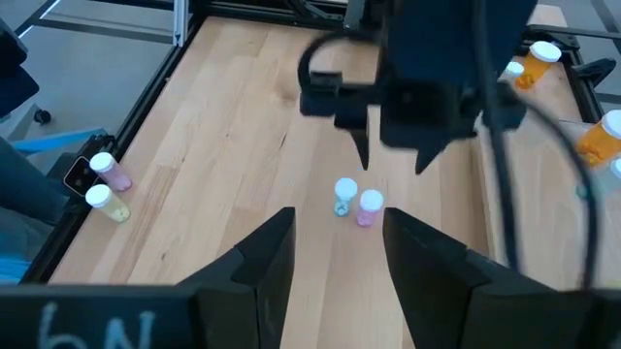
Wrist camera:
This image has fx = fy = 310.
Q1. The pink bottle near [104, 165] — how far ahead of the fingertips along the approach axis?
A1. around 10.7 inches

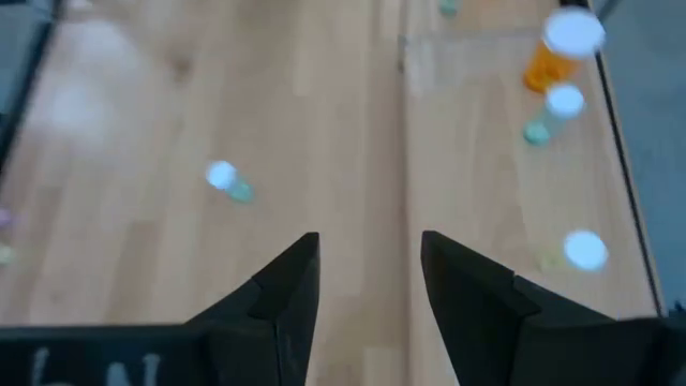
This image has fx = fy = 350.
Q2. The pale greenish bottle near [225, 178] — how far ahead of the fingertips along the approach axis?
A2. around 8.7 inches

